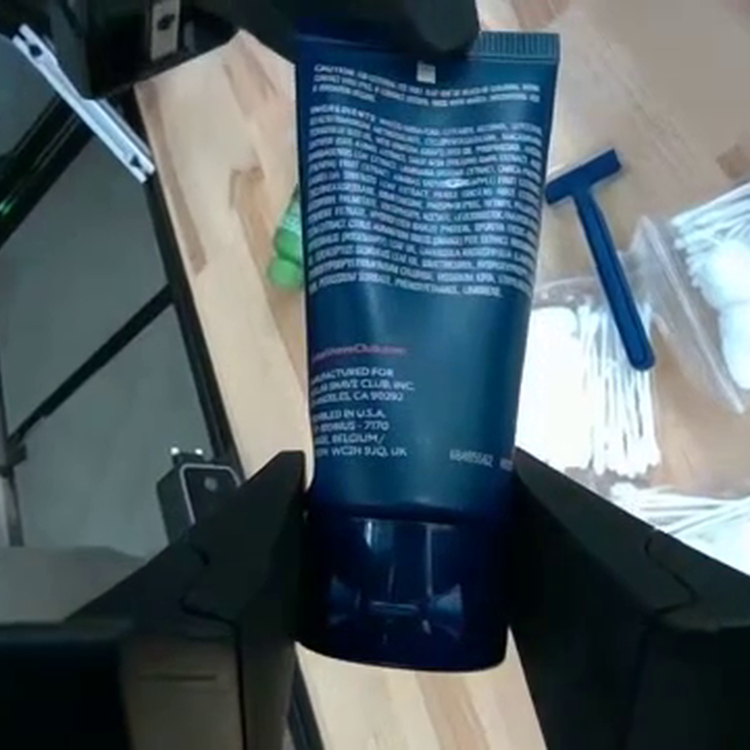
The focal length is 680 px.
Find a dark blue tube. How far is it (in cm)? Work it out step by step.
Position in the image: (415, 313)
Endpoints: (427, 65), (427, 669)
Apparent size = 669 - 65 = 604 px
True size ≈ 8.2 cm
Depth = focal length · true size / apparent size = 680 · 8.2 / 604 = 9.2 cm
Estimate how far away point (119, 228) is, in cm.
217.8
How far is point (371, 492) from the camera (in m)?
0.088
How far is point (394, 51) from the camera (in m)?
0.097
